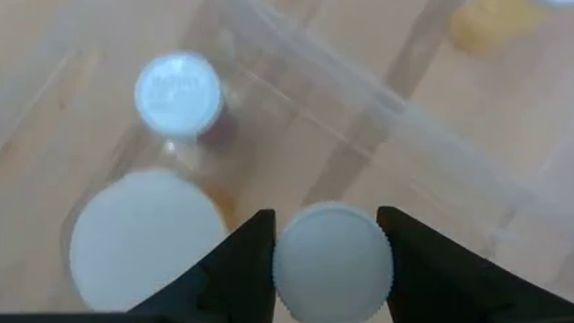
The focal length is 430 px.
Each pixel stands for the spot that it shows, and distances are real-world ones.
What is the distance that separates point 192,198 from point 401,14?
13.9 centimetres

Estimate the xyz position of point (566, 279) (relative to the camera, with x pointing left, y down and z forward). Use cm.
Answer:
(-13.2, 5.6, 20.4)

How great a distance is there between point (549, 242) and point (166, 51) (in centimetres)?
20.1

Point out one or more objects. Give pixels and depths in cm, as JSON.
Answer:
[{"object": "larger white-capped bottle", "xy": [147, 239], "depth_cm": 12.4}, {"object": "smaller white-capped bottle", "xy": [178, 94], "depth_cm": 13.1}, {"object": "small medicine bottle", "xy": [333, 268], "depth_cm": 9.3}]

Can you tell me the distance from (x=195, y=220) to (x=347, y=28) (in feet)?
0.406

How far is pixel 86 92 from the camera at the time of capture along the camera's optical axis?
196 millimetres

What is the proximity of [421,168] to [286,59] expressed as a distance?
8.1 cm

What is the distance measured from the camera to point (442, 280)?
70 millimetres

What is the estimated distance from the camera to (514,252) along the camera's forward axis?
20.3 cm

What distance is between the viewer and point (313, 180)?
20.0cm

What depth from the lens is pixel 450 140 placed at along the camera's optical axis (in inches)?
8.01

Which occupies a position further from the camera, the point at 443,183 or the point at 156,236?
the point at 443,183

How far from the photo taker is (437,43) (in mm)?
204

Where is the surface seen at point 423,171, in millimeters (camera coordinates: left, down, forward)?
(-64, 5, 202)

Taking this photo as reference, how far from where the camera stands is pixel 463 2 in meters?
0.206

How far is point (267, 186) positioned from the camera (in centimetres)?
19.9

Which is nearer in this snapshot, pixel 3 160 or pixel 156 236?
pixel 156 236

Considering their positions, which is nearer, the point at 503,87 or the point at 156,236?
the point at 156,236
